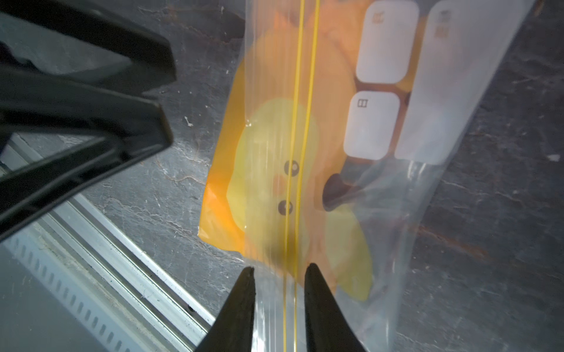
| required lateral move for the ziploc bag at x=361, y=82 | Right. |
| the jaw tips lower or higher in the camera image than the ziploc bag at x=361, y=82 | Lower. |
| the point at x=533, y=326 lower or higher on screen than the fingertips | Lower. |
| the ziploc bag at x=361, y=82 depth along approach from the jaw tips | 5.5 centimetres. |
